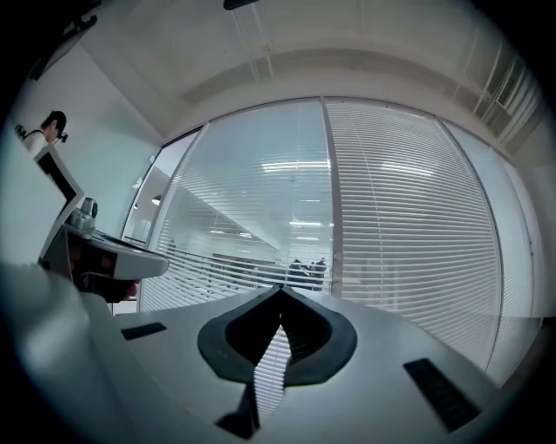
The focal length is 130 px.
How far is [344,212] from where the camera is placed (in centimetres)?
43.9

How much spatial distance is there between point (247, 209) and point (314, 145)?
445 millimetres

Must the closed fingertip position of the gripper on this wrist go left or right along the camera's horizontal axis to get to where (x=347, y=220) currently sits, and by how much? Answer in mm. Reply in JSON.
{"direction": "right", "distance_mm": 245}

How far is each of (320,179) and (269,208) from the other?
0.790ft

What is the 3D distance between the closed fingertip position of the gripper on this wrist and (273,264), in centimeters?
36.2

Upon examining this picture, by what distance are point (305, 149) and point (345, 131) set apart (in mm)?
249

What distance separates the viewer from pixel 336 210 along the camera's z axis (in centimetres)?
44.1

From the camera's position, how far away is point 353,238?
1.336 ft

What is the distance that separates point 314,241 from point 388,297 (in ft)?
1.052

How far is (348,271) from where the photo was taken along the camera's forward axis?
377mm

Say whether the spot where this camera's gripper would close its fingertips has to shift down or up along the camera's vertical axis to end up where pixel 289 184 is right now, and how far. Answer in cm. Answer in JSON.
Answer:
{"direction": "up", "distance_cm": 20.9}

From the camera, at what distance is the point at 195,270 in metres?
0.504

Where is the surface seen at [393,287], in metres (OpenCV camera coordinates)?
(0.379, 0.219, 0.322)

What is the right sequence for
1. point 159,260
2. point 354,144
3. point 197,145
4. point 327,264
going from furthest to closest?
point 197,145 → point 354,144 → point 327,264 → point 159,260

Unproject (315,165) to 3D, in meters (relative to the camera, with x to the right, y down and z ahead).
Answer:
(0.162, -0.246, 0.539)

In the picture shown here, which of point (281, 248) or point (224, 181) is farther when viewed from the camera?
point (224, 181)

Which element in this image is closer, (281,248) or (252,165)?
(281,248)

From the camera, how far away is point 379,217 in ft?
1.333

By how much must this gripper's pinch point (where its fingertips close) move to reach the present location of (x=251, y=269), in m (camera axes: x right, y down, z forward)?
(-0.094, 0.126, 0.358)

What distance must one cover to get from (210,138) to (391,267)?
1.247m

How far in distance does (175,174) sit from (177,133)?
0.951 metres

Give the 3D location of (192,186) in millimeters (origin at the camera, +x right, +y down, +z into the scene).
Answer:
(-502, -199, 670)

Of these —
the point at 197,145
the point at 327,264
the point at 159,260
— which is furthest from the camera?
the point at 197,145

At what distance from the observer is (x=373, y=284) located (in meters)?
0.346

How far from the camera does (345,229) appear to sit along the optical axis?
42.2 centimetres

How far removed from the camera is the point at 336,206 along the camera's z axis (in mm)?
443

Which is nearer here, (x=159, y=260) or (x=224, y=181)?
(x=159, y=260)
